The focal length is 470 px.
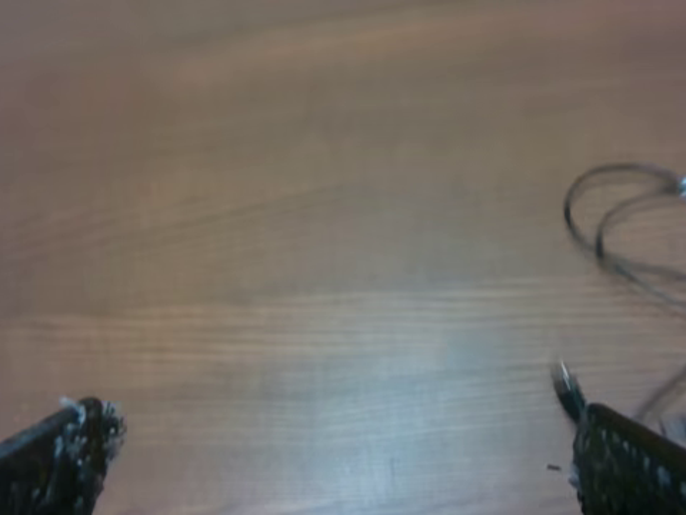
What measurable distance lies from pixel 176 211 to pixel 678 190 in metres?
0.479

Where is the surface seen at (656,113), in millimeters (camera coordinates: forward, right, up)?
(447, 310, 142)

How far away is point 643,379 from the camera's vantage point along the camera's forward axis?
0.342 metres

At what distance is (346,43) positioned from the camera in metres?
0.559

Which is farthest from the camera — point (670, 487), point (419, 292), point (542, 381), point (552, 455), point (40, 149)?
point (40, 149)

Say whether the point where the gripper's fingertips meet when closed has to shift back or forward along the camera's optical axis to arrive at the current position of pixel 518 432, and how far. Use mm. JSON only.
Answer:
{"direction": "forward", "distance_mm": 245}

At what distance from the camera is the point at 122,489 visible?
0.365m

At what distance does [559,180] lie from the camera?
1.410 feet

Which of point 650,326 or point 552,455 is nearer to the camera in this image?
point 552,455

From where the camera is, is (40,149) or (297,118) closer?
(297,118)

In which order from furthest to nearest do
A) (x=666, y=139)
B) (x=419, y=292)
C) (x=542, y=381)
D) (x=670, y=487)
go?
(x=666, y=139)
(x=419, y=292)
(x=542, y=381)
(x=670, y=487)

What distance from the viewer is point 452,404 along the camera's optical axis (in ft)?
1.168

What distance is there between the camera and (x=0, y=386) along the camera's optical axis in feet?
1.382

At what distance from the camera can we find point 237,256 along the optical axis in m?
0.446

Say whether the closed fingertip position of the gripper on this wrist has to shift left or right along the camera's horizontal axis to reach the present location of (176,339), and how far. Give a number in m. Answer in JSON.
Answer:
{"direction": "left", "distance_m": 0.150}

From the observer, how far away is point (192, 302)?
1.413 feet

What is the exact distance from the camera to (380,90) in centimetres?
51.6

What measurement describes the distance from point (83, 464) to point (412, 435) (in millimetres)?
303

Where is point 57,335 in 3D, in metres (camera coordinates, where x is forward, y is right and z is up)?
(0.437, -0.267, -0.073)

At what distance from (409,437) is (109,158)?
44.2 cm

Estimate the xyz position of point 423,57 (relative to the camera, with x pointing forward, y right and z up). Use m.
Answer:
(0.530, 0.093, 0.230)

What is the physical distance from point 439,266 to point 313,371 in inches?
5.56

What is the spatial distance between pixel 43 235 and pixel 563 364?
0.520 metres

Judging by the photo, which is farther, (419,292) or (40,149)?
(40,149)

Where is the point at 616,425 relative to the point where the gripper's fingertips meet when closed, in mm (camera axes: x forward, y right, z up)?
(-13, 47, 4)

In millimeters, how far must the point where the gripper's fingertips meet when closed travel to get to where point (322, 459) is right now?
285

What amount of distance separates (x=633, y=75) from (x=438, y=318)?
1.114ft
